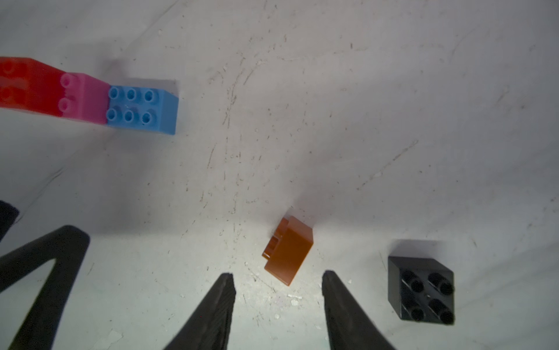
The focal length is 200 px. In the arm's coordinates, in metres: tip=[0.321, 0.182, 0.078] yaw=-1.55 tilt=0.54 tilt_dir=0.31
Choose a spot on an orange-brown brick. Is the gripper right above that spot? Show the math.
Orange-brown brick: pixel (288, 250)
Spot straight below the gripper: (285, 258)
Gap right in the image ≈ 0.003 m
Gap up in the image ≈ 0.005 m
Image right, in the arm's axes = (cos(yaw), sin(yaw)) = (cos(-1.55), sin(-1.55)) = (0.021, -1.000)
Image up, in the arm's axes = (-sin(yaw), cos(yaw)) = (1.000, 0.021)
Move = gap right × image right + gap up × image up = 0.003 × (0.021, -1.000) + 0.005 × (1.000, 0.021) = (0.005, -0.003) m
Target = tip + move = (0.321, 0.182) + (0.005, -0.003) = (0.326, 0.179) m
Distance to move = √(0.005² + (-0.003)²) = 0.006 m
Lined up (within 0.02 m)? 0.006 < 0.02, so yes
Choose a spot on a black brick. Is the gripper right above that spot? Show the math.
Black brick: pixel (421, 289)
Spot straight below the gripper: (285, 258)
Gap right in the image ≈ 0.085 m
Gap up in the image ≈ -0.016 m
Image right, in the arm's axes = (cos(yaw), sin(yaw)) = (cos(-1.55), sin(-1.55)) = (0.021, -1.000)
Image up, in the arm's axes = (-sin(yaw), cos(yaw)) = (1.000, 0.021)
Move = gap right × image right + gap up × image up = 0.085 × (0.021, -1.000) + (-0.016) × (1.000, 0.021) = (-0.014, -0.085) m
Target = tip + move = (0.321, 0.182) + (-0.014, -0.085) = (0.307, 0.097) m
Distance to move = √((-0.014)² + (-0.085)²) = 0.086 m
Lined up (within 0.02 m)? 0.086 ≥ 0.02, so no
